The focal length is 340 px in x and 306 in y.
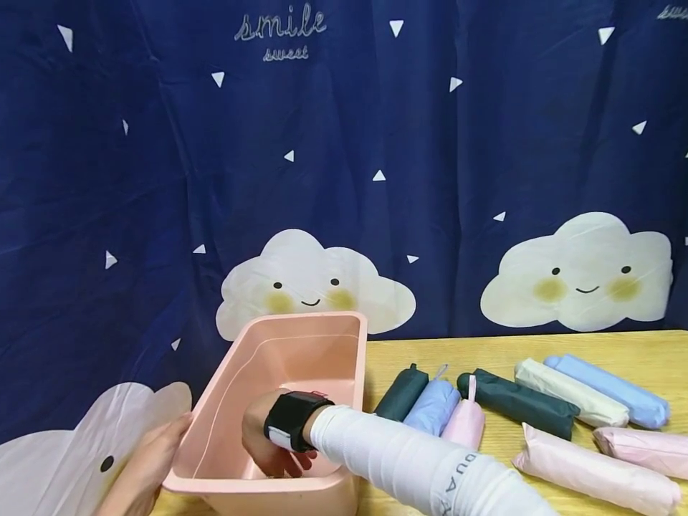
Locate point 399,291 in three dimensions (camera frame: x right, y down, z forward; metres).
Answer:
(0.121, 0.082, 0.733)

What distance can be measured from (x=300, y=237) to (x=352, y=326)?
239 mm

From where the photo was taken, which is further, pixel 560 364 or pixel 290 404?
pixel 560 364

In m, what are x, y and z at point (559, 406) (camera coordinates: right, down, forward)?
(0.330, 0.253, 0.503)

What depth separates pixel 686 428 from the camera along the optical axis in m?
0.49

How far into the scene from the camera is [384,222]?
674 mm

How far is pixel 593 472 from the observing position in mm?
427

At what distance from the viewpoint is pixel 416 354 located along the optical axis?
2.393 feet

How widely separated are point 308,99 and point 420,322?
0.55 metres

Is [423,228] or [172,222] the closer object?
[172,222]

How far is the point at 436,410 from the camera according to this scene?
1.766ft

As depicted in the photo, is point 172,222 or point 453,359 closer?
point 172,222

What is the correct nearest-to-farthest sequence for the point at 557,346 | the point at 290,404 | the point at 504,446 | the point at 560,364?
1. the point at 290,404
2. the point at 504,446
3. the point at 560,364
4. the point at 557,346

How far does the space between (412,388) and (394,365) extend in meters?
0.11

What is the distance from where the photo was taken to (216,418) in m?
0.50

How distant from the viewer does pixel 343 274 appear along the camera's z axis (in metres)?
0.73

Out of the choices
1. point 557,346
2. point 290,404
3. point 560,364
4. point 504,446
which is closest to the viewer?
point 290,404

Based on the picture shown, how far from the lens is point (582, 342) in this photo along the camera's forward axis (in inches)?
26.75

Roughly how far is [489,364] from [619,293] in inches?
12.96

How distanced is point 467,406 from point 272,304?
1.512 feet

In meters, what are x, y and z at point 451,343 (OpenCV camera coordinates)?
(0.238, 0.210, 0.741)

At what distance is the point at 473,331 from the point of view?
2.479 ft

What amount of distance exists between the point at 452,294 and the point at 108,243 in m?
0.60
